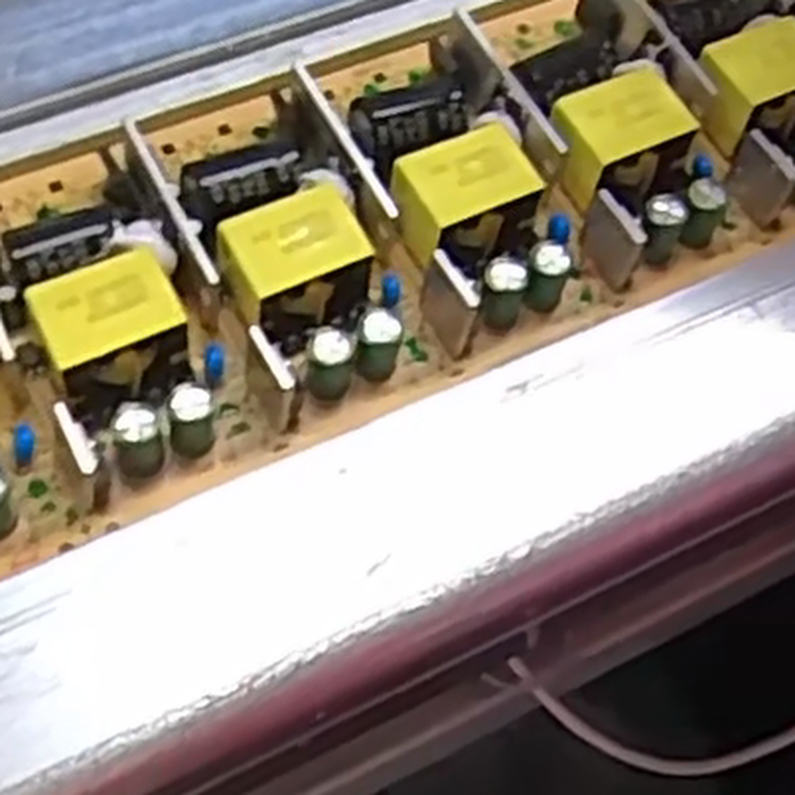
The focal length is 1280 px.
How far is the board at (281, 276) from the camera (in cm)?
29.6
